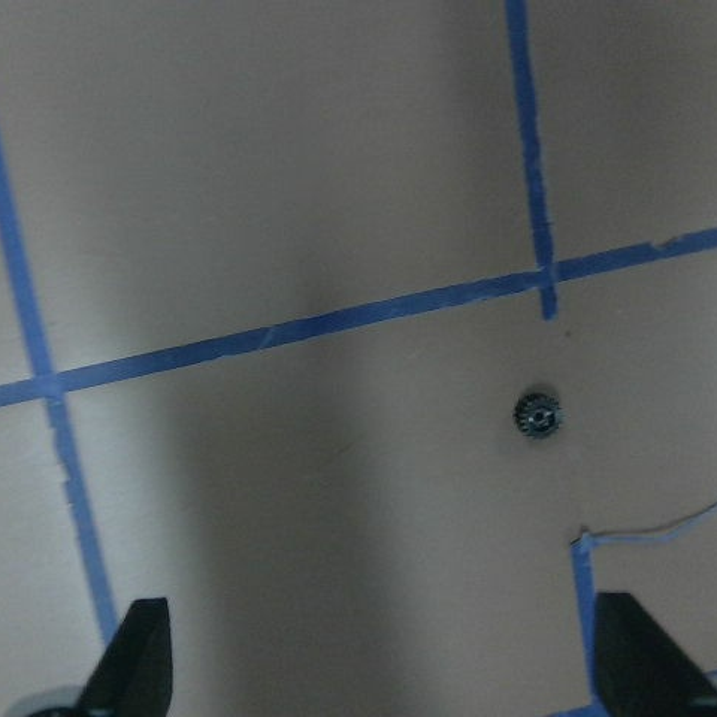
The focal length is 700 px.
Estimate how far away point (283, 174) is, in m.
0.326
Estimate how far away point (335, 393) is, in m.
0.353
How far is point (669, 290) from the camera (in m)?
0.354
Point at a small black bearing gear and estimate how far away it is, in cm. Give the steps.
Position in the image: (537, 414)
Opposite edges: (514, 416), (562, 416)
Apparent span = 562 − 514 = 48 px
Real span ≈ 2.6 cm
Depth = focal length × real span ÷ apparent span = 700 × 2.6 ÷ 48 = 37.9 cm
